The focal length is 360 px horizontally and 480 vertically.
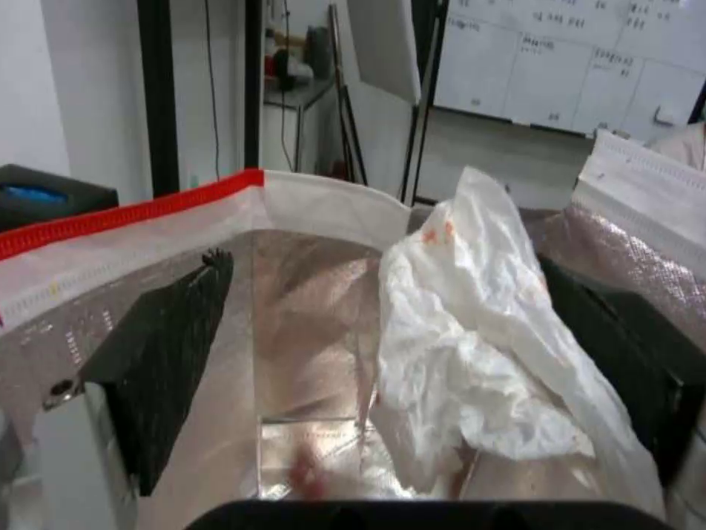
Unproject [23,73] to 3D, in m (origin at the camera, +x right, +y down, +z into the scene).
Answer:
(-0.541, -0.236, 0.589)

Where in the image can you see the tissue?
(471, 347)

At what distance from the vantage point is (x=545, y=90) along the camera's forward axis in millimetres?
2250

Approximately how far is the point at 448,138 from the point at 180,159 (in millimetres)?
2018

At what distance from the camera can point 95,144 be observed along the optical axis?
69.7 cm

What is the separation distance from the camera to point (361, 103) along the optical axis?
8.417ft

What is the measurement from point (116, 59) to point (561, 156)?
264.8 centimetres

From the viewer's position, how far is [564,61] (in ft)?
7.18

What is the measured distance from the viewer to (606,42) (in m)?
2.14

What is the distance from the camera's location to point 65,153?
2.087 feet

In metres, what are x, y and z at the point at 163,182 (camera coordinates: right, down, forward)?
(-0.413, -0.135, 0.783)

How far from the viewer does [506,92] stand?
2.27 meters

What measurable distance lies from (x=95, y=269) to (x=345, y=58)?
2.53 m

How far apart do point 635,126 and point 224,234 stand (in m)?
2.88

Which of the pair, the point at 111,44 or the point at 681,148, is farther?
the point at 681,148

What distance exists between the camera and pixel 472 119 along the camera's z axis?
8.177 feet

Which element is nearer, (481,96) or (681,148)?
(681,148)

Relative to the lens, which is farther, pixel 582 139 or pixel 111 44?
pixel 582 139
